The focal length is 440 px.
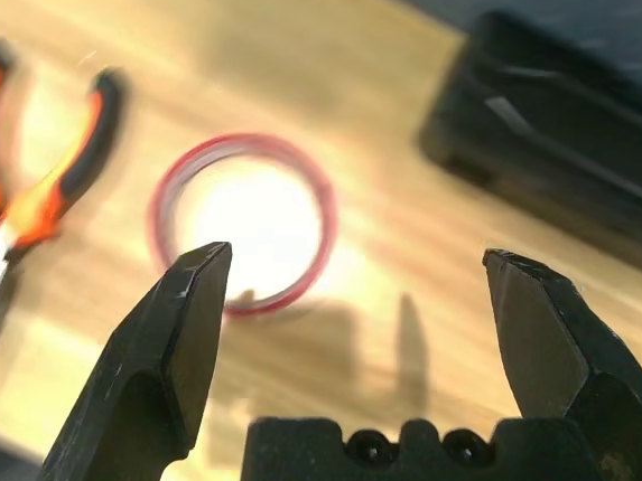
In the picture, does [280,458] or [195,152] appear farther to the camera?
[195,152]

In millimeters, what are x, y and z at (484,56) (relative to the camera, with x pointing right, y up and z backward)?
(81, 91, -218)

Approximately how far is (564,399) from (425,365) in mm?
144

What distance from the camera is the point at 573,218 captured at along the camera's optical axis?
0.23 metres

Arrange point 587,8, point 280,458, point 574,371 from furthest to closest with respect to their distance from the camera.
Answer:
point 587,8 > point 574,371 > point 280,458

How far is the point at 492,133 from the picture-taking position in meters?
0.21

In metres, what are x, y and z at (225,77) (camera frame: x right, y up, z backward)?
(-0.051, 0.088, -0.238)

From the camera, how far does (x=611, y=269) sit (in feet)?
0.81

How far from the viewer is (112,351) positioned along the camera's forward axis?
0.08m

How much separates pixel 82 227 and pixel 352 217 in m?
0.14

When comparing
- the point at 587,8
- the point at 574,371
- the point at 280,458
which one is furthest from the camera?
the point at 587,8

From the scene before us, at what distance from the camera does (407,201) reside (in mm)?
237

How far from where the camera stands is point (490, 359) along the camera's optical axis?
0.757ft

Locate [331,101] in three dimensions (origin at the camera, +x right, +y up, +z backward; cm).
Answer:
(0.6, 7.6, -24.1)

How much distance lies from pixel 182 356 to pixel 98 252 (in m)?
0.16

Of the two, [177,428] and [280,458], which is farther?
[177,428]

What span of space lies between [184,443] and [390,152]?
0.614 feet

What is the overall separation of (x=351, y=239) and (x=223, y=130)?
0.290ft

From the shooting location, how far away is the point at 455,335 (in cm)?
23.0

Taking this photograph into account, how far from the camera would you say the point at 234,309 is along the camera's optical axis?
0.22 m

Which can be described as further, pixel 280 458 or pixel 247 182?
pixel 247 182

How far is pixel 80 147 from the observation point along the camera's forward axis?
8.61 inches

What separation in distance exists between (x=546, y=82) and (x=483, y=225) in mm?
78
